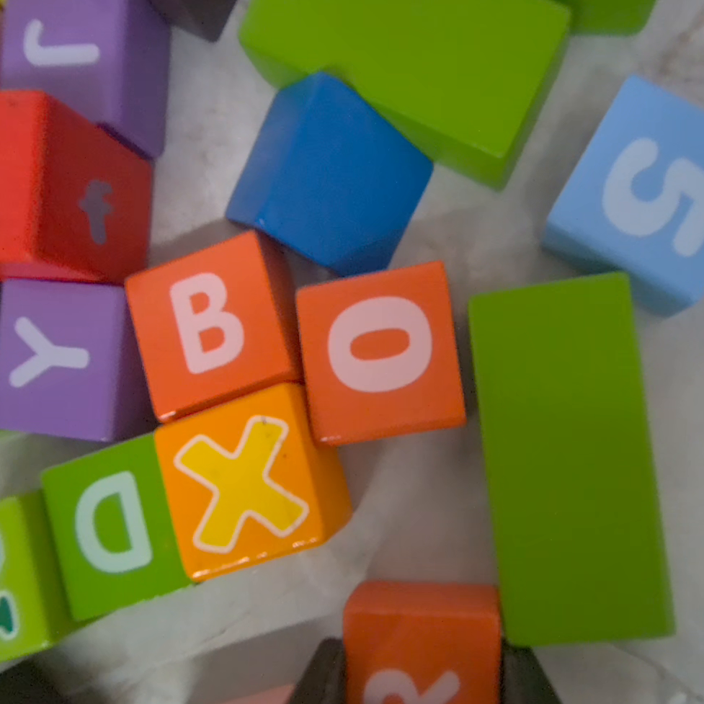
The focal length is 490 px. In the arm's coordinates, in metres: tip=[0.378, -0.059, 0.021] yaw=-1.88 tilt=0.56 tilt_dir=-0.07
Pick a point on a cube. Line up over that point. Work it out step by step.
Cube: at (27, 194)
Spot straight below the gripper: (427, 665)
Error right in the picture: about -0.068 m
Error up in the picture: about 0.081 m
Picture right, in the arm's axes = (cos(yaw), sin(yaw)) = (cos(-1.88), sin(-1.88)) = (-0.304, -0.953)
Picture up, in the arm's axes = (-sin(yaw), cos(yaw)) = (0.953, -0.304)
Move = error right * picture right + error up * picture up = -0.068 * (-0.304, -0.953) + 0.081 * (0.953, -0.304) = (0.098, 0.040) m
New position = tip + move = (0.378, -0.059) + (0.098, 0.040) = (0.476, -0.019) m
Length of the move = sqrt(0.098^2 + 0.040^2) = 0.106 m
Already lined up (within 0.02 m)? 0.106 >= 0.02, so no
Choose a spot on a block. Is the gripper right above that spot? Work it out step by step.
Block: at (671, 176)
Spot straight below the gripper: (427, 665)
Error right in the picture: about 0.044 m
Error up in the picture: about 0.085 m
Picture right, in the arm's axes = (cos(yaw), sin(yaw)) = (cos(-1.88), sin(-1.88)) = (-0.304, -0.953)
Picture up, in the arm's axes = (-sin(yaw), cos(yaw)) = (0.953, -0.304)
Move = error right * picture right + error up * picture up = 0.044 * (-0.304, -0.953) + 0.085 * (0.953, -0.304) = (0.068, -0.068) m
New position = tip + move = (0.378, -0.059) + (0.068, -0.068) = (0.446, -0.127) m
Length of the move = sqrt(0.068^2 + (-0.068)^2) = 0.096 m
Lined up (within 0.02 m)? 0.096 >= 0.02, so no
